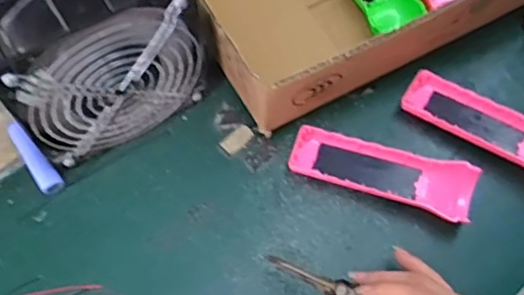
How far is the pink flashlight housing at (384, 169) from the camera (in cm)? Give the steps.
Edge pixels: (295, 139), (472, 196)
Real size ≈ 15.9 cm
Apparent size = √((472 - 295)² + (196 - 139)²) = 186 px
Focal length ≈ 560 px
Depth = focal length · real size / apparent size = 560 · 15.9 / 186 = 47.9 cm
